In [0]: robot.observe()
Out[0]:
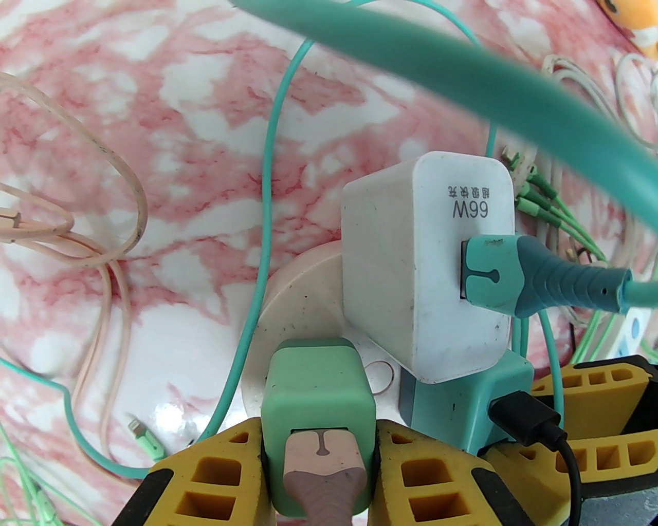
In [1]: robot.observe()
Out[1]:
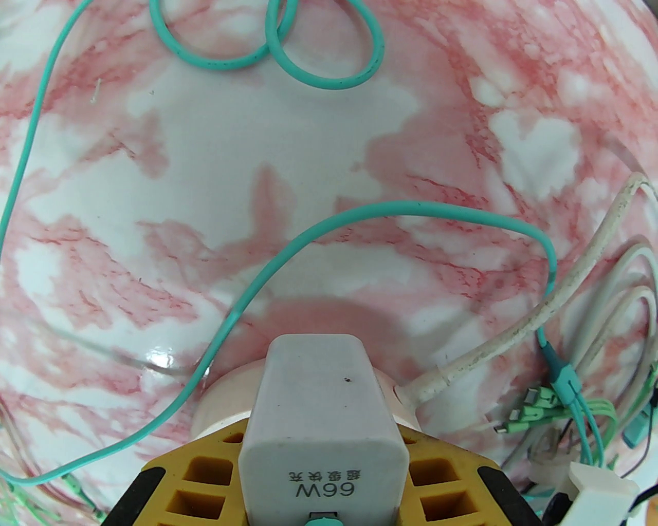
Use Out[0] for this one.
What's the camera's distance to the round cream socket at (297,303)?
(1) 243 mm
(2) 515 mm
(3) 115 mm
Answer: 3
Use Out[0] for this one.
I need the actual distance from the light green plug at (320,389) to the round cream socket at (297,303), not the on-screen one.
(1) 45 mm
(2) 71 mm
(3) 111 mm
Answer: 1
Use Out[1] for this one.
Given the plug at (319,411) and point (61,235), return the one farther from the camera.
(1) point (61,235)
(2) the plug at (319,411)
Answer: 1
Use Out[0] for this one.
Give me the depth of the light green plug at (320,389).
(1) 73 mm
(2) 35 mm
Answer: 1
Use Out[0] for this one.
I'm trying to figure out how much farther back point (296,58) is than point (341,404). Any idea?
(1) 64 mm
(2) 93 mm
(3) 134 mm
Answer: 1
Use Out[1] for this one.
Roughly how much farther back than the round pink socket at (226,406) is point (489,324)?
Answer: 21 mm
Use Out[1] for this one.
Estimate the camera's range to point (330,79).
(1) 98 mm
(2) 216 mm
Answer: 1
